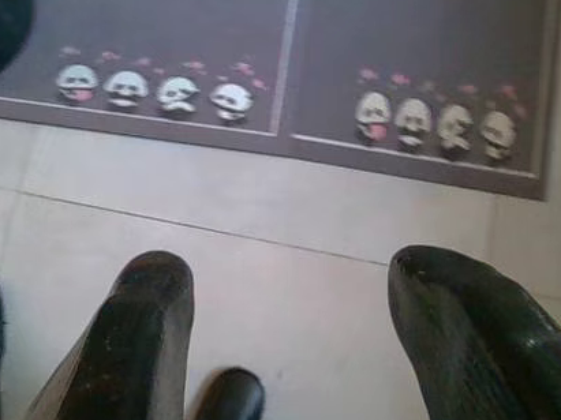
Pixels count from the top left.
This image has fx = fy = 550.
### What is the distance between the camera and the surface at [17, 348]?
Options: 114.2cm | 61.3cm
61.3cm

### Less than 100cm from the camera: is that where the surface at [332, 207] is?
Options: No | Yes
Yes

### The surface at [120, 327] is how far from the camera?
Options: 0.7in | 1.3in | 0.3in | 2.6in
2.6in

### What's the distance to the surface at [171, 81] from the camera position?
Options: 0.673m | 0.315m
0.673m

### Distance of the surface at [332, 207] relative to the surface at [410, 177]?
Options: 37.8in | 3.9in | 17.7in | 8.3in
3.9in

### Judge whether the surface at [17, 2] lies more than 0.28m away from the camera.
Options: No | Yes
Yes

